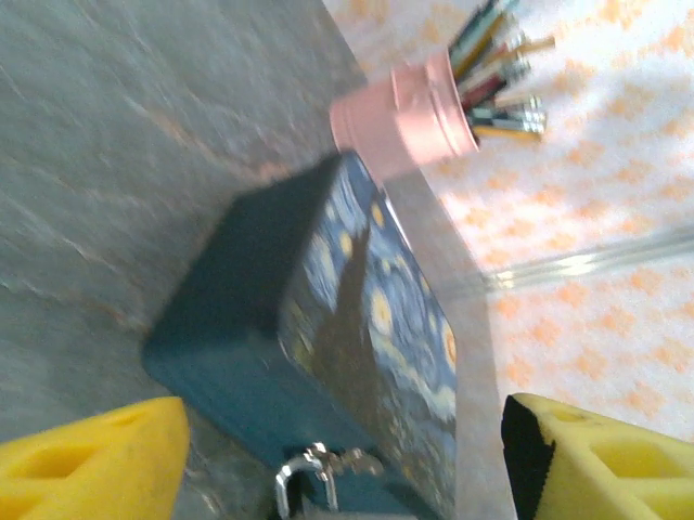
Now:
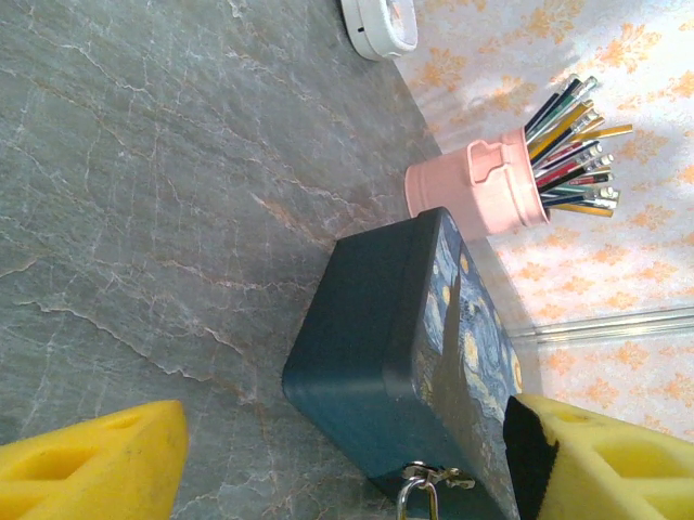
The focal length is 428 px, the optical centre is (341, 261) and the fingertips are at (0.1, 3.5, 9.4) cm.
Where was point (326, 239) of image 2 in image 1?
[232, 161]
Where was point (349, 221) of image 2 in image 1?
[261, 146]
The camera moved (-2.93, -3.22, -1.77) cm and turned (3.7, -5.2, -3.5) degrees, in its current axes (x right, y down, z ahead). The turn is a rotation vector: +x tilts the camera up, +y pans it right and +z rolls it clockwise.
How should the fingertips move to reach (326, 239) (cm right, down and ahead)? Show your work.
Match in image 1: (232, 161)
Lens distortion: small
Corrected for the turn = (232, 161) rotated by (-3.7, 5.2, 3.5) degrees = (279, 186)
Shift in y = 186 - 239 = -53 px
Pixels from centre = 186 - 261 = -75 px
Depth = (focal length * move down - pixels from centre * move ahead) / shift = (428 * (-3.22) - (-75) * (-1.77)) / (-53) = (-1378.16 - 132.75) / (-53) = -1510.91 / (-53) = 28.5 cm
Right of the camera = (x - centre x) * depth / focal length = (326 - 341) * 28.5 / 428 = -1.0 cm
Down from the camera = (y - centre y) * depth / focal length = (239 - 261) * 28.5 / 428 = -1.5 cm
From the fingertips = (right, down, depth) - fingertips = (-1.0, -1.5, 28.5) - (0.1, 3.5, 9.4) = (-1.1, -5.0, 19.1) cm
Between the fingers? no
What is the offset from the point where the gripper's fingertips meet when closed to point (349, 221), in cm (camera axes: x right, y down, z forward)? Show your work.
Match in image 1: (261, 146)
Lens distortion: small
Corrected for the turn = (261, 146) rotated by (-3.7, 5.2, 3.5) degrees = (308, 173)
Shift in y = 173 - 221 = -48 px
Pixels from centre = 173 - 261 = -88 px
Depth = (focal length * move down - pixels from centre * move ahead) / shift = (428 * (-3.22) - (-88) * (-1.77)) / (-48) = (-1378.16 - 155.76) / (-48) = -1533.92 / (-48) = 32.0 cm
Right of the camera = (x - centre x) * depth / focal length = (349 - 341) * 32.0 / 428 = 0.6 cm
Down from the camera = (y - centre y) * depth / focal length = (221 - 261) * 32.0 / 428 = -3.0 cm
From the fingertips = (right, down, depth) - fingertips = (0.6, -3.0, 32.0) - (0.1, 3.5, 9.4) = (0.5, -6.5, 22.6) cm
Between the fingers? no
